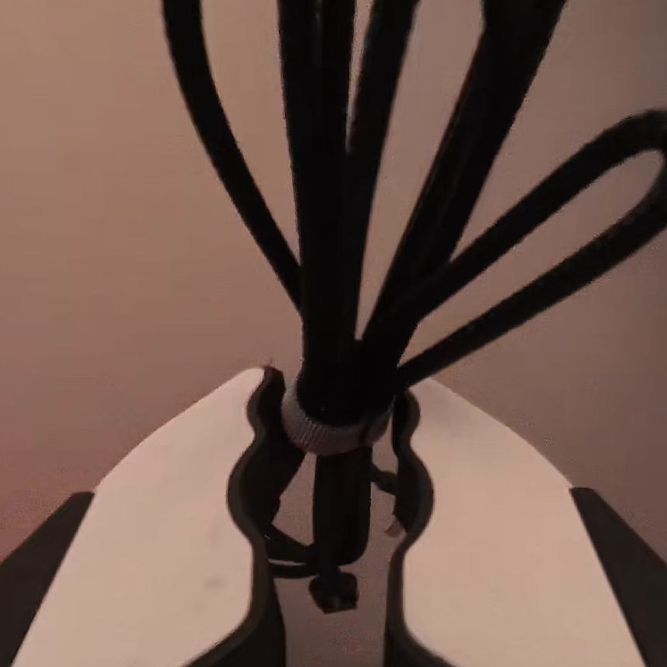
Which is the more faraway one, pixel (365, 538) or pixel (27, 663)?
pixel (365, 538)

Which is the more faraway one, pixel (581, 56) or pixel (74, 353)?
pixel (581, 56)

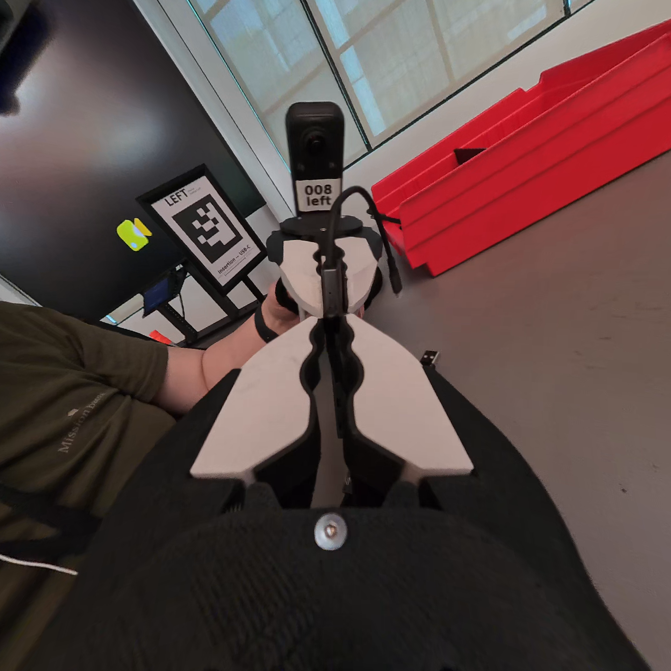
Which is the more faraway one, pixel (99, 308) or pixel (184, 2)?
pixel (184, 2)

Which is the more faraway one, pixel (616, 406) or pixel (449, 45)?
pixel (449, 45)

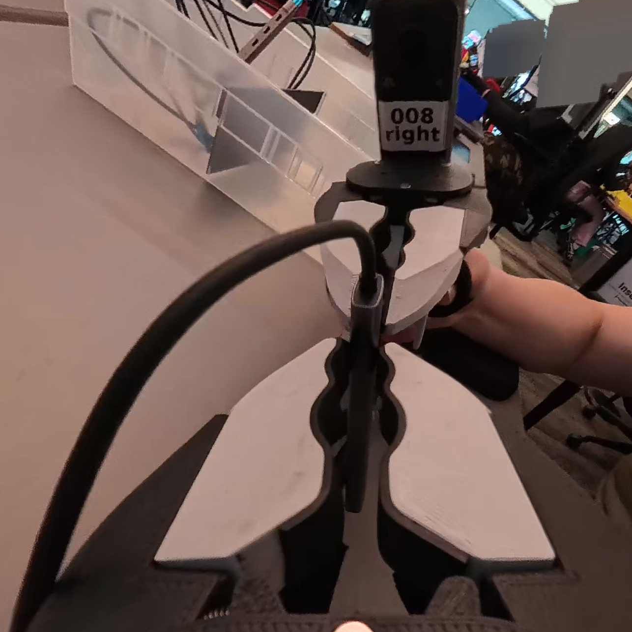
Which is the more faraway one, pixel (480, 539) or pixel (631, 350)?
pixel (631, 350)

Which is the more faraway one, pixel (342, 141) or pixel (354, 567)?
pixel (342, 141)

